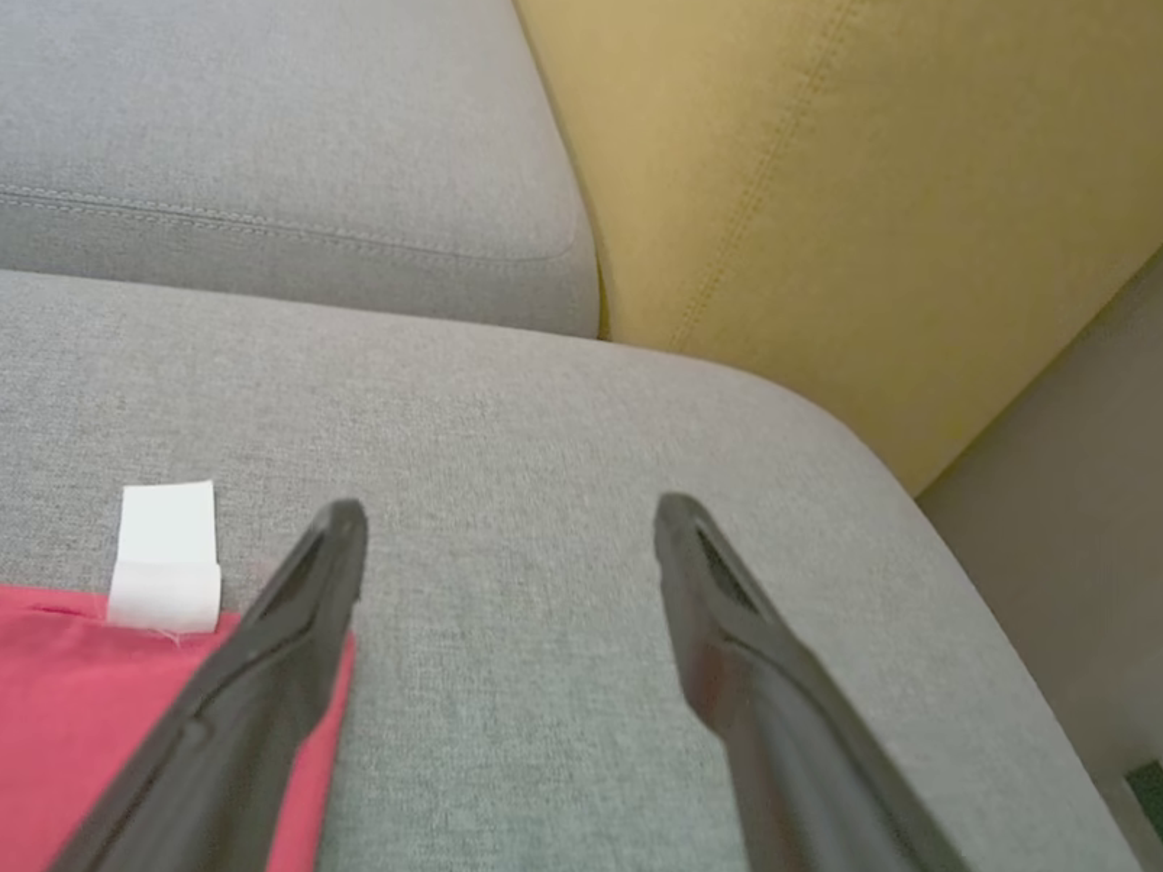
- width across the small white label seen at <167, 572>: 26 mm
- real distance the grey seat seen at <191, 90> to the small white label seen at <167, 572>: 382 mm
- the small white label seen at <167, 572> vs the yellow backrest seen at <913, 87> closest: The small white label
- depth of the grey seat seen at <191, 90>: 445 mm
